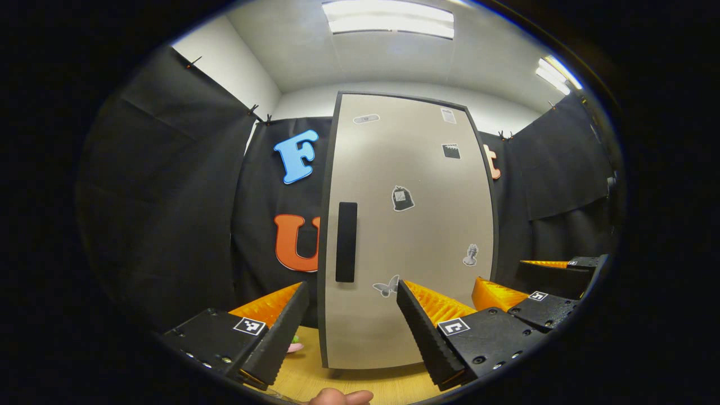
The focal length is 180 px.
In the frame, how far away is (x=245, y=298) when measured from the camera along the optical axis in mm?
664

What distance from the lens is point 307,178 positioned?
861mm

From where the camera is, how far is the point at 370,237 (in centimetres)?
31.3

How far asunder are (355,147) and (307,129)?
2.555ft

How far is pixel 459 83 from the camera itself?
1277 mm

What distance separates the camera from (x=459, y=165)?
355 mm

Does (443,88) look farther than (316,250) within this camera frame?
Yes

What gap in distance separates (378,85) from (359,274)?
1.999 meters

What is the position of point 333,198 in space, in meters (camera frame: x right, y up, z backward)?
(-0.047, 0.011, -0.332)

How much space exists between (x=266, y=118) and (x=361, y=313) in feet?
4.394

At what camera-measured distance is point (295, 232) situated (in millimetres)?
753

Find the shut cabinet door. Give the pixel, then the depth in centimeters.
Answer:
(410,236), 31.4 centimeters

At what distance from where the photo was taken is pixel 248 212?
0.776 meters

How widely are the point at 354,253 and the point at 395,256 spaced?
7.3cm

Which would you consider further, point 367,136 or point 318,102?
point 318,102

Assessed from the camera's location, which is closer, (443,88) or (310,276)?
(310,276)

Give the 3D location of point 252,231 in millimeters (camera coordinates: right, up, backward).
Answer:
(-512, -151, -750)

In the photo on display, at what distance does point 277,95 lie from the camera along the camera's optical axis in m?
1.566
